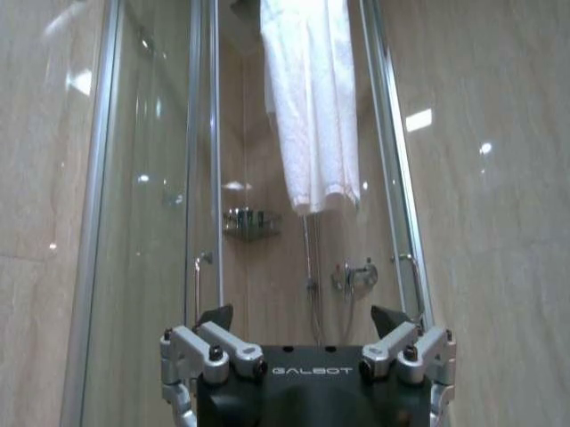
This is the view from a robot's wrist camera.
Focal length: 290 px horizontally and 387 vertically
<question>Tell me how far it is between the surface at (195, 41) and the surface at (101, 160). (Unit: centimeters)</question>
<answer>About 39.8 cm.</answer>
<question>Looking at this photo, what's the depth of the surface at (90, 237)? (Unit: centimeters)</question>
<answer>I'd say 80.6 cm.</answer>
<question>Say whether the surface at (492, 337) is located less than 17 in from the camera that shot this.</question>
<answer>No</answer>
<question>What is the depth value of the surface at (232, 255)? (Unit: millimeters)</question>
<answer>1462 mm.</answer>
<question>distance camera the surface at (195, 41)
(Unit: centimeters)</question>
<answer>It's about 78.8 cm away.</answer>
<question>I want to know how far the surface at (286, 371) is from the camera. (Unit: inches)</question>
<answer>About 4.9 in from the camera.</answer>
